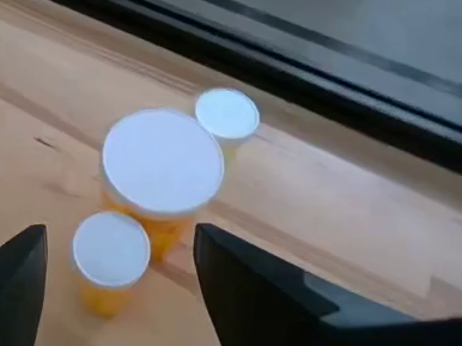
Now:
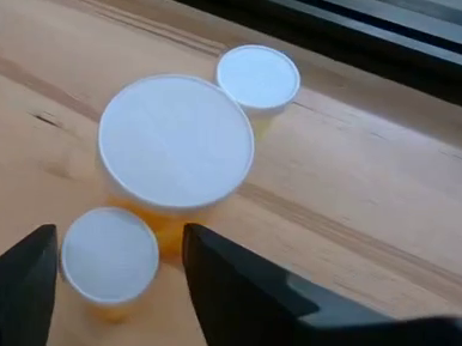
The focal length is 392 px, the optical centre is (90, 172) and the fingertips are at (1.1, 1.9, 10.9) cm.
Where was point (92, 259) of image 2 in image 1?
[96, 255]
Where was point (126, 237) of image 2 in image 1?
[124, 237]
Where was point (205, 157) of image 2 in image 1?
[187, 174]
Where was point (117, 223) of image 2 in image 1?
[117, 224]
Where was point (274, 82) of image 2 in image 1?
[239, 117]
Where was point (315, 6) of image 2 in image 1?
[273, 58]
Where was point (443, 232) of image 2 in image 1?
[374, 246]
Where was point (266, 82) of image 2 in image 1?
[233, 117]
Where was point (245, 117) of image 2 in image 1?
[218, 145]
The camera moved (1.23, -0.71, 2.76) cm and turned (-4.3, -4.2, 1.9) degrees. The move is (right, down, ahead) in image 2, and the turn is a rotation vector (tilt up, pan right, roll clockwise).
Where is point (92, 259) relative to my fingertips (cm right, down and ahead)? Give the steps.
Match in image 1: (96, 255)
Lens distortion: small
Without the rotation = (96, 255) rotated by (4.3, 4.2, -1.9) degrees = (127, 224)
Disparity in x = 127 − 92 = 35 px
Pixels from centre = 127 − 90 = 37 px
Depth = (focal length × move right − pixels from centre × move ahead) ÷ disparity = (392 × 1.23 − 37 × 2.76) ÷ 35 = (482.16 − 102.12) ÷ 35 = 380.04 ÷ 35 = 10.9 cm
Right of the camera = (x − centre x) × depth ÷ focal length = (92 − 90) × 10.9 ÷ 392 = 0.1 cm
Down from the camera = (y − centre y) × depth ÷ focal length = (259 − 172) × 10.9 ÷ 392 = 2.4 cm
Offset = (right, down, depth) − fingertips = (0.1, 2.4, 10.9) − (1.1, 1.9, 10.9) = (-1.0, 0.5, 0.0) cm
Between the fingers? yes
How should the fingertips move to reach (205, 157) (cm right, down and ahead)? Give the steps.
Match in image 1: (187, 174)
Lens distortion: small
Without the rotation = (187, 174) rotated by (4.3, 4.2, -1.9) degrees = (218, 140)
Disparity in y = 140 − 157 = -17 px
Pixels from centre = 140 − 172 = -32 px
Depth = (focal length × move down − pixels from centre × move ahead) ÷ disparity = (392 × (-0.71) − (-32) × 2.76) ÷ (-17) = (-278.32 − (-88.32)) ÷ (-17) = -190 ÷ (-17) = 11.2 cm
Right of the camera = (x − centre x) × depth ÷ focal length = (205 − 90) × 11.2 ÷ 392 = 3.3 cm
Down from the camera = (y − centre y) × depth ÷ focal length = (157 − 172) × 11.2 ÷ 392 = -0.4 cm
Offset = (right, down, depth) − fingertips = (3.3, -0.4, 11.2) − (1.1, 1.9, 10.9) = (2.2, -2.3, 0.3) cm
Between the fingers? no
